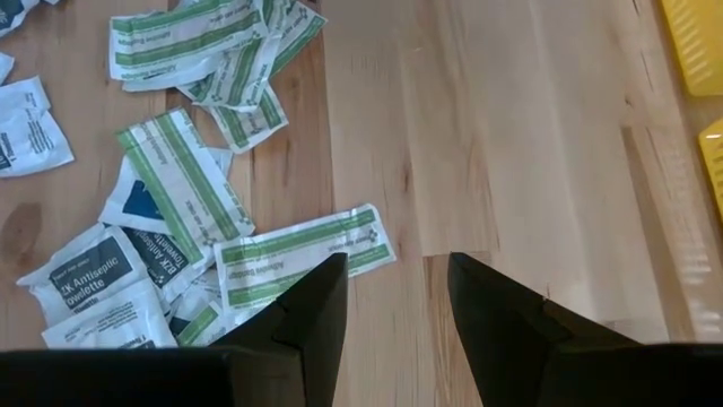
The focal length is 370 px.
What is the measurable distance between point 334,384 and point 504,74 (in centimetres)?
20.6

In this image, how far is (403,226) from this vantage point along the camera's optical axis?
19.8 centimetres

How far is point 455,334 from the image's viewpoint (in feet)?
0.622

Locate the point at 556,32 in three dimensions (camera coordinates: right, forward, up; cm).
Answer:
(12.1, 23.4, 11.1)

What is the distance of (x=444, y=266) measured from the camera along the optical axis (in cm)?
19.6

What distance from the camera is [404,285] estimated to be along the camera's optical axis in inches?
7.56

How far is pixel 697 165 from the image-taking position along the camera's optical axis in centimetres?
22.5

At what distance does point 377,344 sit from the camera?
0.185m

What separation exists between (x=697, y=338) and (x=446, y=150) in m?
0.175

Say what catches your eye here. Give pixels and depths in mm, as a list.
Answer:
- strip [302,259]: 186 mm

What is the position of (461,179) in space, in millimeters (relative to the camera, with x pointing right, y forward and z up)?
(52, 207, 14)

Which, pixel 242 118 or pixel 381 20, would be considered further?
pixel 381 20

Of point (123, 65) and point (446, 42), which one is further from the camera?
point (446, 42)

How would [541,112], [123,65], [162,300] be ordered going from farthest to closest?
1. [541,112]
2. [123,65]
3. [162,300]

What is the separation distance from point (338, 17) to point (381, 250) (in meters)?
0.141

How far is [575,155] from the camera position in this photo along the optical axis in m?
0.218

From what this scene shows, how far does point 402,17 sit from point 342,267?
18.7 centimetres

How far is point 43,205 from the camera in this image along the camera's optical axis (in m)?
0.180
